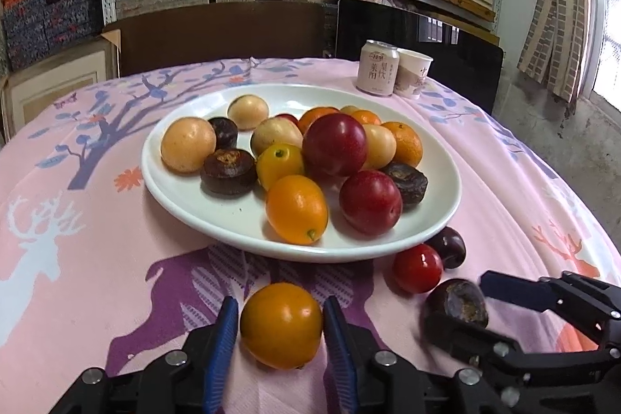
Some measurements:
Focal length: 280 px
breadth of the orange fruit located at (281,325)	0.035 metres.
the orange fruit located at (281,325) compared to the tablecloth located at (52,301), nearer	The orange fruit.
d(the orange fruit located at (281,325), the tablecloth located at (52,301))	0.148 metres.
